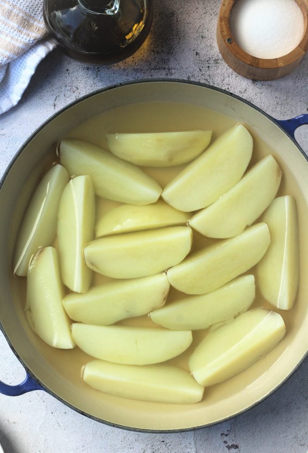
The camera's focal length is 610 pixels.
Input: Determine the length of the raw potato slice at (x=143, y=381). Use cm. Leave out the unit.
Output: 10.8
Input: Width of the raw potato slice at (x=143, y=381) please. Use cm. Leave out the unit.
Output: 3.1
